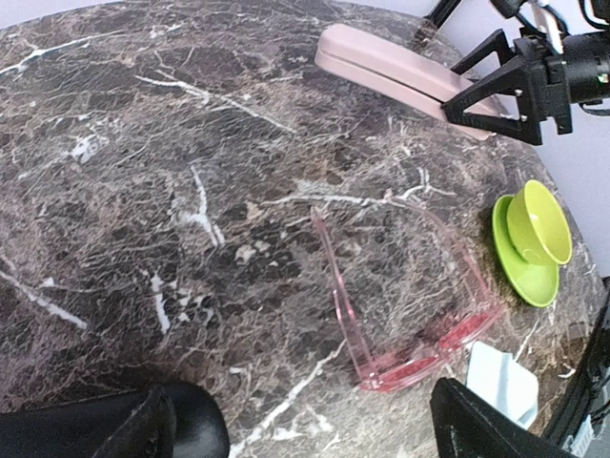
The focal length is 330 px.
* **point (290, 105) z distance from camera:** 31.5 cm
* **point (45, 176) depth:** 20.1 cm
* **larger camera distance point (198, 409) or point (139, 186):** Point (139, 186)
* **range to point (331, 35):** 22.9 cm
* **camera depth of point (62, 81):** 23.7 cm
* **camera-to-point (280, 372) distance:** 20.8 cm
